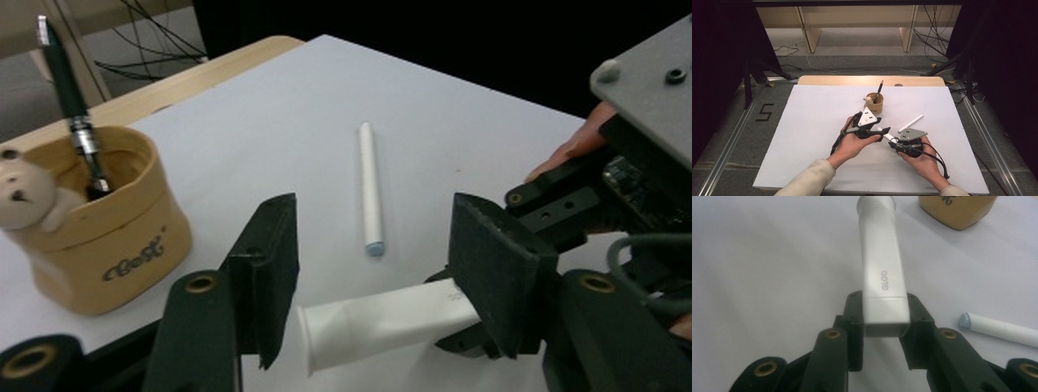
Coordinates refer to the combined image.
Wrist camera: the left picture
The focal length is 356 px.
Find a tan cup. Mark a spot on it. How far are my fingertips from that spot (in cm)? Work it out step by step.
Where the fingertips would meet: at (375, 220), depth ≈ 11.4 cm
Tan cup: at (98, 234), depth ≈ 17.0 cm
Ahead = object depth − fingertip depth = 17.0 − 11.4 = 5.6 cm
Right of the fingertips ≈ -12.9 cm
Down from the fingertips ≈ 1.1 cm
Total distance = √(ahead² + right² + down²) = √(5.6² + (-12.9)² + 1.1²) = 14.1 cm
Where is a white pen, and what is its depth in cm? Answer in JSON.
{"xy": [371, 187], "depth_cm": 27.2}
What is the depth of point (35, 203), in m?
0.142
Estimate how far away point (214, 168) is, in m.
0.299
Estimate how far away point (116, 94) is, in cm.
166.6
